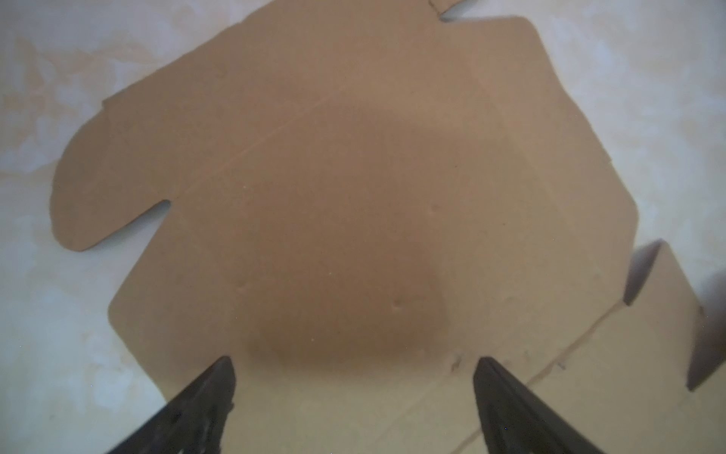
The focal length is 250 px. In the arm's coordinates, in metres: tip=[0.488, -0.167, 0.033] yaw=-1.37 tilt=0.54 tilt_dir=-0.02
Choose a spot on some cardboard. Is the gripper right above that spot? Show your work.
Cardboard: pixel (397, 229)
Spot straight below the gripper: (344, 349)
Offset right in the picture: about 0.025 m
Offset up in the picture: about 0.051 m
Picture right, in the arm's axes = (cos(yaw), sin(yaw)) = (cos(-1.37), sin(-1.37)) = (0.199, -0.980)
Picture up, in the arm's axes = (-sin(yaw), cos(yaw)) = (0.980, 0.199)
Move = offset right * picture right + offset up * picture up = 0.025 * (0.199, -0.980) + 0.051 * (0.980, 0.199) = (0.055, -0.014) m
Target = tip + move = (0.488, -0.167) + (0.055, -0.014) = (0.543, -0.181) m
Length of the move = sqrt(0.055^2 + (-0.014)^2) = 0.057 m
Lined up (within 0.02 m)? 0.057 >= 0.02, so no
